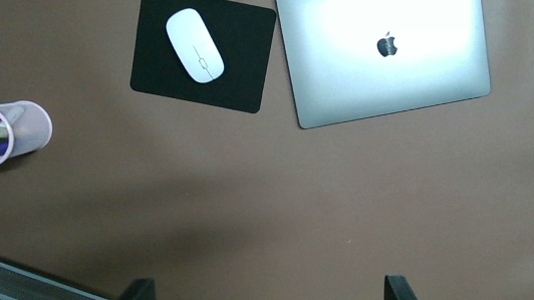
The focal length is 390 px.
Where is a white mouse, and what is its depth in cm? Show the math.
Pixel: (195, 60)
Endpoints: (177, 12), (211, 80)
Apparent size = √((211 - 177)² + (80 - 12)²) = 76 px
Actual size ≈ 11.1 cm
Distance = focal length × actual size / apparent size = 390 × 11.1 / 76 = 57.0 cm
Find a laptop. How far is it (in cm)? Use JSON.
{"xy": [388, 45], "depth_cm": 59.3}
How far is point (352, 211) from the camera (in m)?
0.64
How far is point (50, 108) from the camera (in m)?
0.61
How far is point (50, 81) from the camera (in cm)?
60.6
